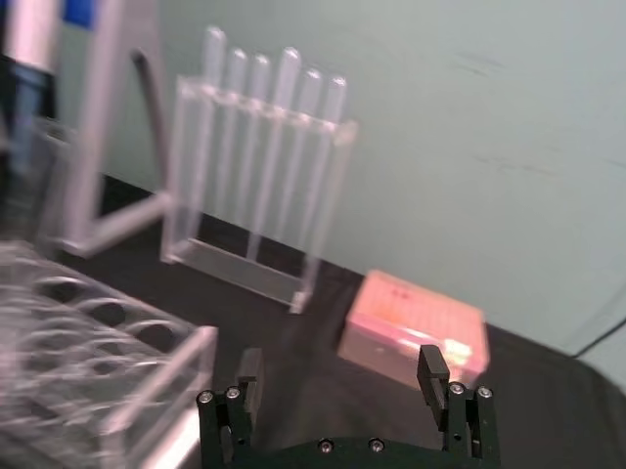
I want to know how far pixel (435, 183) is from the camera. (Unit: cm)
approximately 71 centimeters

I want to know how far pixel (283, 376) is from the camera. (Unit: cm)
approximately 32 centimeters

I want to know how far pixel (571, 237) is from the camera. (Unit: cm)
approximately 68 centimeters

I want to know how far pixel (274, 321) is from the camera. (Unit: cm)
approximately 37 centimeters

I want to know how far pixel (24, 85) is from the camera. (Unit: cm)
approximately 35 centimeters

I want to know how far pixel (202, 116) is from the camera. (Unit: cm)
approximately 35 centimeters

